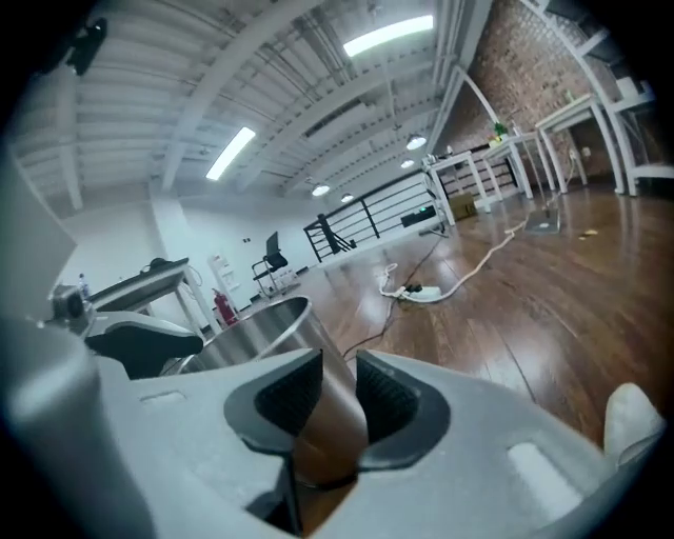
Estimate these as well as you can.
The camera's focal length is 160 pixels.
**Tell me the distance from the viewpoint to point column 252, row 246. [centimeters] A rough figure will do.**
351cm

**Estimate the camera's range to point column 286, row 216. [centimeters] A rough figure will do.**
491cm

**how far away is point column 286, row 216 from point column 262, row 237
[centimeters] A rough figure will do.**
143cm

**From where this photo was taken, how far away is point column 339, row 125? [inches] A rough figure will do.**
105in

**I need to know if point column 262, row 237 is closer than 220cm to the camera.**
No

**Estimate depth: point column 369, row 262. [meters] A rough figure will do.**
1.79m

